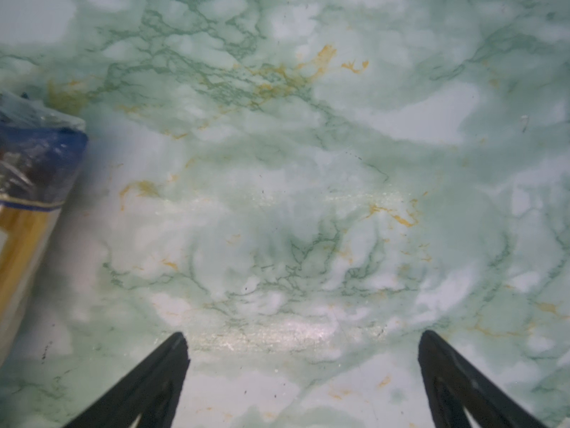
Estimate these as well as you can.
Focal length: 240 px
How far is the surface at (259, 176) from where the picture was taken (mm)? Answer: 131 millimetres
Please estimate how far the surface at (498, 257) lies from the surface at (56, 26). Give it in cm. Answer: 26.4 centimetres
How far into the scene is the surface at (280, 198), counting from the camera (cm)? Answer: 13.2 centimetres
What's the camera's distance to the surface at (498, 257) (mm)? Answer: 127 millimetres
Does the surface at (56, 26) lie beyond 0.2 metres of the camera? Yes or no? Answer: no
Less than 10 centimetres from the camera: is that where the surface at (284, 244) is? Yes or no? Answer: no
